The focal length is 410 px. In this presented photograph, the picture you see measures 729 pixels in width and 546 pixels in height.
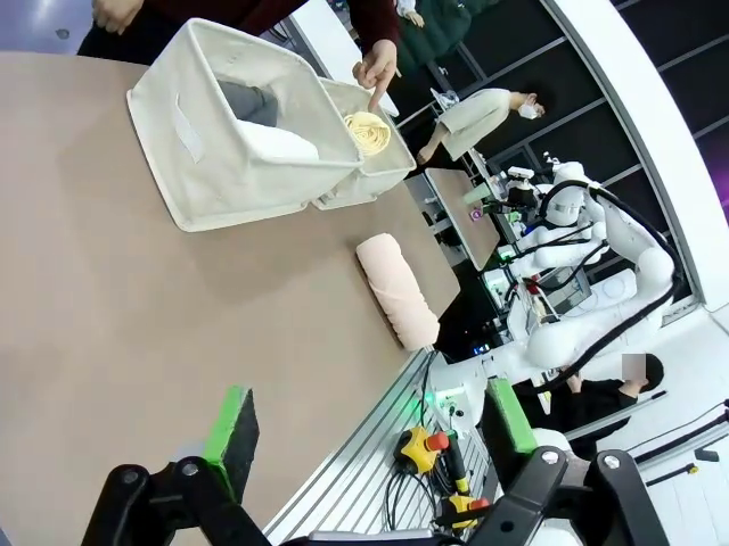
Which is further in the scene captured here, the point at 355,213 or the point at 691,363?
the point at 691,363

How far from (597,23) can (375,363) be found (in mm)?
4267

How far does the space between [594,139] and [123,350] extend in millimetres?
4477

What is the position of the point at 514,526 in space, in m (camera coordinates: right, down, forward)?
(0.032, 0.053, 0.073)

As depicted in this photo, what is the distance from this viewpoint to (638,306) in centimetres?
84.2

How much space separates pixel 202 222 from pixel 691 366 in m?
4.043

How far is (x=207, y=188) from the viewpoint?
415 millimetres

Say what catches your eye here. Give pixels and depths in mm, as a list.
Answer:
- white towel (279,143): 543 mm

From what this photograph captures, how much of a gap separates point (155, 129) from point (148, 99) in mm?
43

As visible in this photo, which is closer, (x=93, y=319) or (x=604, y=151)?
(x=93, y=319)

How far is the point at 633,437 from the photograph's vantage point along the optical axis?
8.287 ft

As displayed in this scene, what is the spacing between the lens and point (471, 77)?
381.1cm

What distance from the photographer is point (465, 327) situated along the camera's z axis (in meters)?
2.151

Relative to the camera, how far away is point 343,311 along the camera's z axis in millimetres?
640

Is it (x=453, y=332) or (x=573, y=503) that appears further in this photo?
(x=453, y=332)

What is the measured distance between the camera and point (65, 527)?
20.1cm

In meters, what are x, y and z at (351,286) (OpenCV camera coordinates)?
(-0.021, 0.011, 0.690)

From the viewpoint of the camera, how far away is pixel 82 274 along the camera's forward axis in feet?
1.012
